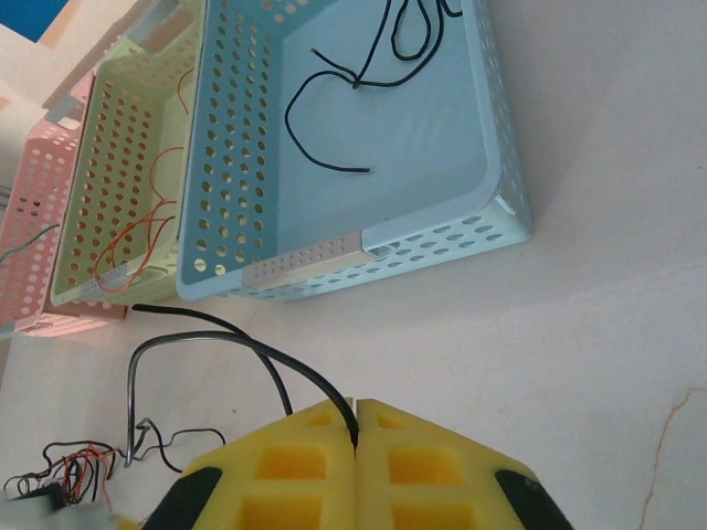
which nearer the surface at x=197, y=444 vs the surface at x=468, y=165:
The surface at x=468, y=165
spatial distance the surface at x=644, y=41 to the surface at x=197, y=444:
39.8 cm
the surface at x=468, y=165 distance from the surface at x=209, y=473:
23.6 cm
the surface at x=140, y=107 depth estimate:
51.3 cm
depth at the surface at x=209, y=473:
6.3 cm
